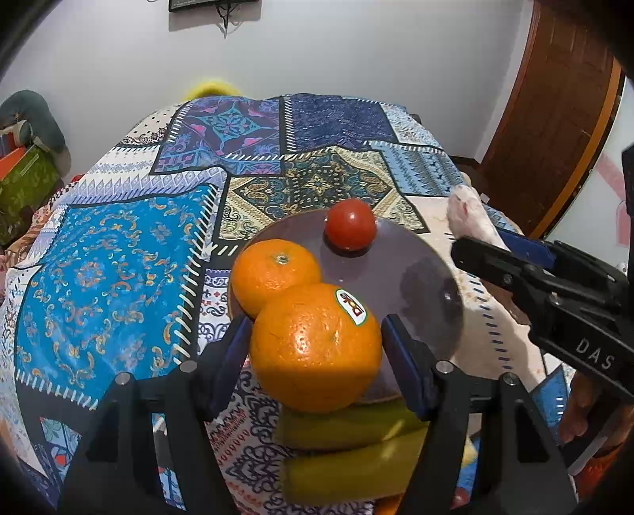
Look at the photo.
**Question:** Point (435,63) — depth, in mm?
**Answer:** 995 mm.

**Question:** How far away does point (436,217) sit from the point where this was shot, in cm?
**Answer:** 28.4 cm.

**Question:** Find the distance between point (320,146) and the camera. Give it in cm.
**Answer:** 35.3 cm.

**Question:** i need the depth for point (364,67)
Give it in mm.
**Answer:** 984 mm.

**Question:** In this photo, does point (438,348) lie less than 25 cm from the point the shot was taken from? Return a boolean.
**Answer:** True

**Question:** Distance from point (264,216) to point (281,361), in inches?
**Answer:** 8.0 in.

